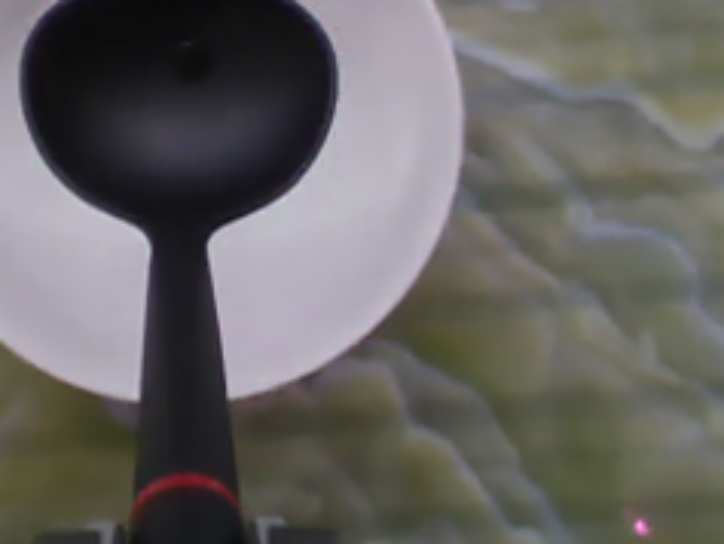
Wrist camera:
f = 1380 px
Calculate the distance from the surface at 661,435 to the surface at 719,524. Give it in centimetres.
3.8

So how far away from us is the surface at 258,322 in this picture? Give it in centimetres.
48.6

Tell me the distance from the viewpoint to the surface at 557,371. Give it in centimetres.
53.5

How far away does the surface at 313,80 sit from the point where this was shot? Give it in centimetres.
30.3

dist the surface at 41,273 to the surface at 313,80? Give it in centimetres.
20.9

Depth estimate for the surface at 41,273, please. Give it in centimetres.
48.1

